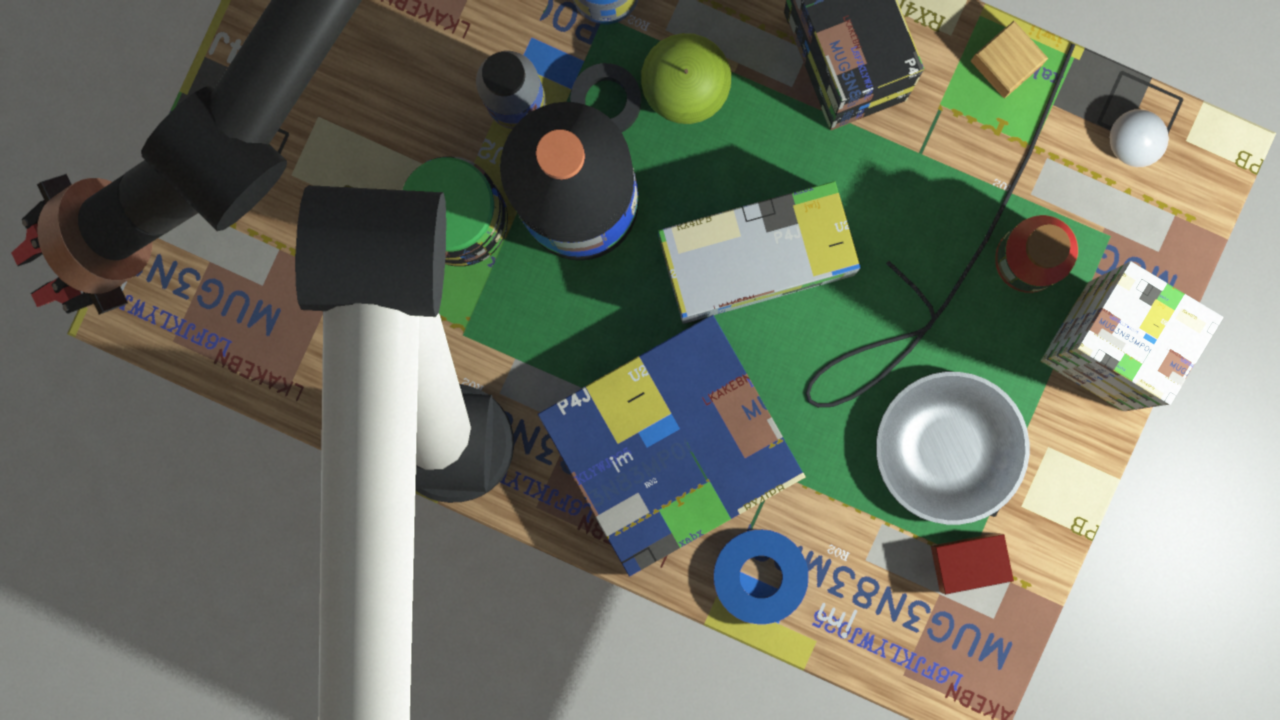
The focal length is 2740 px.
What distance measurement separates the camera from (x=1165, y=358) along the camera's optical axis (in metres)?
1.849

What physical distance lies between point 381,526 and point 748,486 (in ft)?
1.781

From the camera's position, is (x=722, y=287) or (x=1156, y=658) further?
(x=1156, y=658)

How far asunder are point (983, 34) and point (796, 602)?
17.67 inches

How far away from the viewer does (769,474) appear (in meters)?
1.999

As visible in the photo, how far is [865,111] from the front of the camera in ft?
6.637

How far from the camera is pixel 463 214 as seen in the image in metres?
1.943

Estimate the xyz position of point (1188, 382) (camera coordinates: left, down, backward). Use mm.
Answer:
(-534, 22, -2669)

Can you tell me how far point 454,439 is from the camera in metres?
1.823

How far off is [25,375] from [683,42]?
963 millimetres

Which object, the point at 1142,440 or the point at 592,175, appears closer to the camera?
the point at 592,175

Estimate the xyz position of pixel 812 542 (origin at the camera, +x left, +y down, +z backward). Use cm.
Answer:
(-12.9, 13.6, -204.8)

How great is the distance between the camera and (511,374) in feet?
6.753

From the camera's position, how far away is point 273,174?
1657mm

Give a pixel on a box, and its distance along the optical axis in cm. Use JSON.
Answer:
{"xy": [671, 445], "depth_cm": 200.1}

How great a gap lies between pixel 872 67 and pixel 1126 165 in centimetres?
26.3

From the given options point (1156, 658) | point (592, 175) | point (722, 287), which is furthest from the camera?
point (1156, 658)

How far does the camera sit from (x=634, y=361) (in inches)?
78.92
